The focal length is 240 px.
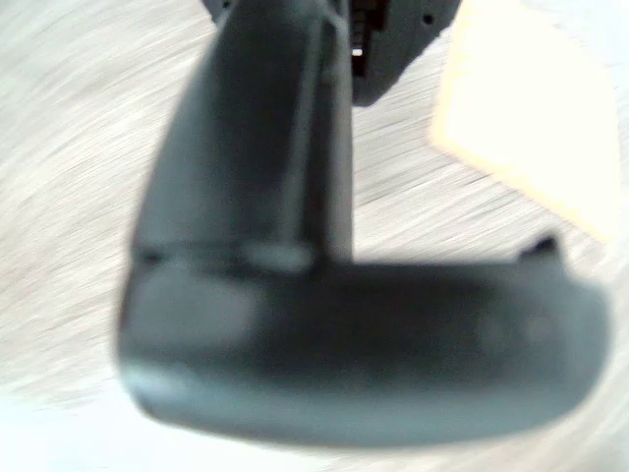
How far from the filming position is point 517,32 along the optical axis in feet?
0.509

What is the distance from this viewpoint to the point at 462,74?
159 millimetres

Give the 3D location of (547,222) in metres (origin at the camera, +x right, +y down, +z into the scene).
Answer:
(0.149, -0.008, 0.148)

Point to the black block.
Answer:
(364, 344)

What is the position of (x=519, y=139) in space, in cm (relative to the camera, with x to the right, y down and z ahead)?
(13.5, -6.2, 15.3)

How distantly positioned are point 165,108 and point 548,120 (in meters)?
0.268

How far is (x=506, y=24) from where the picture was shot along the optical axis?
15.6 centimetres

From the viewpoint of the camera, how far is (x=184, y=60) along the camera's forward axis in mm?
188

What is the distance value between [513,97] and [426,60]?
61 millimetres

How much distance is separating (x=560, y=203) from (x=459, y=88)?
0.096m

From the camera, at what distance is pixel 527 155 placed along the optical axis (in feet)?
0.498

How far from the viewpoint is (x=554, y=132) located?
15.1cm

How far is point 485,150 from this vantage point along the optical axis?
0.510 feet

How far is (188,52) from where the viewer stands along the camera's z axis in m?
0.188

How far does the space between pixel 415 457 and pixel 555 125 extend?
22.6 centimetres
